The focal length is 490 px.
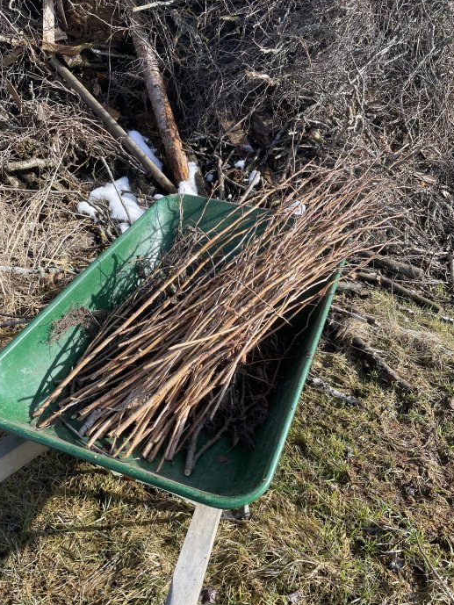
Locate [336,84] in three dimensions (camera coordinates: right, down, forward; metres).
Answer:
(0.92, -1.83, 4.16)

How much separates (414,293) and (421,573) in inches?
86.6

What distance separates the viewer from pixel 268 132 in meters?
4.33

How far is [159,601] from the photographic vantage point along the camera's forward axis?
2018 millimetres

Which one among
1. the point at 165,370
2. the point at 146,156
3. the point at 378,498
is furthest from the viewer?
the point at 146,156

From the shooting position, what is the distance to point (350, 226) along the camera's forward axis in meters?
3.59

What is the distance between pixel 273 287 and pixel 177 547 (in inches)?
49.3

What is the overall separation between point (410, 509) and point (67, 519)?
1642 millimetres

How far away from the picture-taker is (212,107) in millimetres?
4263

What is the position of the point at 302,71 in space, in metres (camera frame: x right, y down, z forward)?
(0.63, -1.94, 4.14)

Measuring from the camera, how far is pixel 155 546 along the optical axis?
2.20 m

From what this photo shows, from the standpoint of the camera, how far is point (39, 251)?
344 cm

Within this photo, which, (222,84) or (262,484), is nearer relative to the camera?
(262,484)

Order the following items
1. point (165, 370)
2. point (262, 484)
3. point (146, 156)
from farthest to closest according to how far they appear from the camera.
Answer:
1. point (146, 156)
2. point (165, 370)
3. point (262, 484)

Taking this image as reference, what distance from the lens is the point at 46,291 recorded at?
3.34m

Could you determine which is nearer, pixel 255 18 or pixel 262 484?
pixel 262 484

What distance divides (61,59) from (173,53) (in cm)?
99

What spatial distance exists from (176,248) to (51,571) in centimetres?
168

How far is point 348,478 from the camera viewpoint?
251 cm

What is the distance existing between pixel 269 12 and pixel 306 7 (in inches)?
13.1

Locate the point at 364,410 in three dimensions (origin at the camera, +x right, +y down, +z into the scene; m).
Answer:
(0.80, 0.62, 2.86)

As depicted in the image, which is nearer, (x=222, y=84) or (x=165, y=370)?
(x=165, y=370)

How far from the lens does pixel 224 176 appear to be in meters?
4.10
